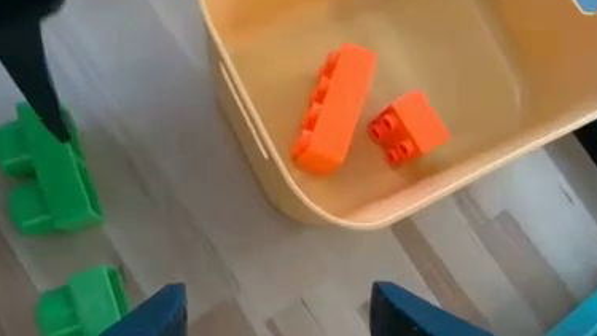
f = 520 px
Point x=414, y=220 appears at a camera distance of 30.9 cm.
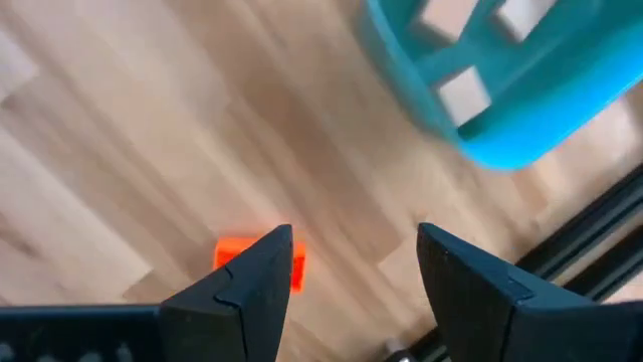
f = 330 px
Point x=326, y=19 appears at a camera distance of 22.7 cm.
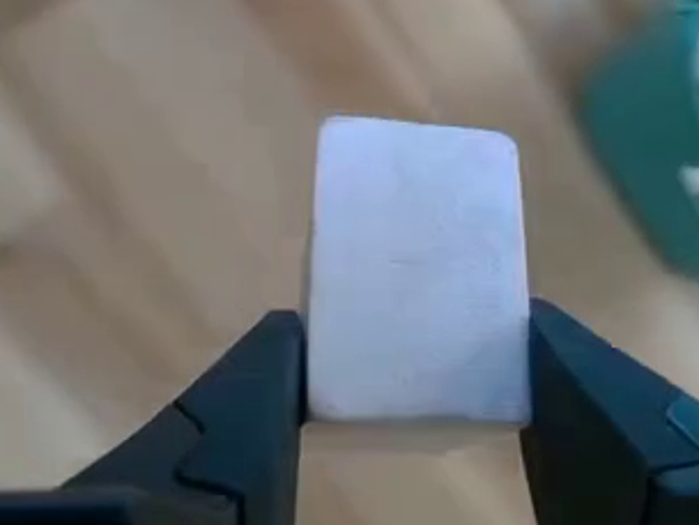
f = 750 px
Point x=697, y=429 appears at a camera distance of 7.0 cm.
